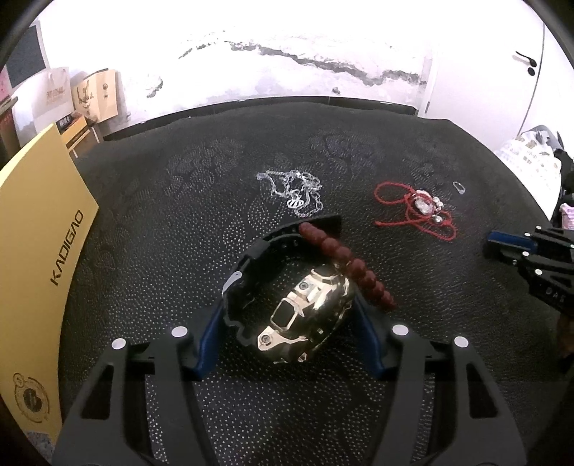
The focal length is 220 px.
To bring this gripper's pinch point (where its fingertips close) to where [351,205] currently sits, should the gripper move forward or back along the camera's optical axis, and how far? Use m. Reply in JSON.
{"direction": "forward", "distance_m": 0.044}

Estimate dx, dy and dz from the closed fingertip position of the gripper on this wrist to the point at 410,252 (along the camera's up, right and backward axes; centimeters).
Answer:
(1.9, 9.2, -1.6)

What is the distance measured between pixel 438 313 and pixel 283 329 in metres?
0.11

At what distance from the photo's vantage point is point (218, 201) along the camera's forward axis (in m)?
0.17

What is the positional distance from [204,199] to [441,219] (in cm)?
20.8

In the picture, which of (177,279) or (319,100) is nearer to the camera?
(177,279)

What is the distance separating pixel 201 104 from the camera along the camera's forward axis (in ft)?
3.87

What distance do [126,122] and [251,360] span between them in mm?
1698

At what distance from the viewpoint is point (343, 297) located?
9.5cm

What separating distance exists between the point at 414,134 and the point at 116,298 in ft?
1.37

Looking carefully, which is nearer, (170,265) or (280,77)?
(170,265)

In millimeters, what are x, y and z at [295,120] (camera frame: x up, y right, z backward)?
(153, 9, -273)

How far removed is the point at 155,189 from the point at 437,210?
0.27m

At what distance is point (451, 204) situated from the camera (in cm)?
18.5

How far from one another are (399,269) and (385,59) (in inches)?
67.72

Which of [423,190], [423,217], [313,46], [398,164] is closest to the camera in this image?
[423,217]

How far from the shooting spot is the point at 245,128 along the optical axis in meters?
0.25

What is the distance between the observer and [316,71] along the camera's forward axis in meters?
1.16

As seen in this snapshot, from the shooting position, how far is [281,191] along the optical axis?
181mm

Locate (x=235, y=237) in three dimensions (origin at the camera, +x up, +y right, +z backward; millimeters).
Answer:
(-4, -37, -152)

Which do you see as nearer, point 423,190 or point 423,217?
point 423,217

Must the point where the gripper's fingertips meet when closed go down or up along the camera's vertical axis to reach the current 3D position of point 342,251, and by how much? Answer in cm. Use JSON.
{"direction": "up", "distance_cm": 2.6}

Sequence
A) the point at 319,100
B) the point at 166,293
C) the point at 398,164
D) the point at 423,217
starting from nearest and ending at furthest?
the point at 166,293 < the point at 423,217 < the point at 398,164 < the point at 319,100

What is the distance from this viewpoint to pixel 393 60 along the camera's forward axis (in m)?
1.11

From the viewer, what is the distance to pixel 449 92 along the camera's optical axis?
1014 millimetres

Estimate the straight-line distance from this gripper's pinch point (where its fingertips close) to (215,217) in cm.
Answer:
7.9

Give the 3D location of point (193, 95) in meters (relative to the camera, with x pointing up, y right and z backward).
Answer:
(0.878, -0.616, -1.117)
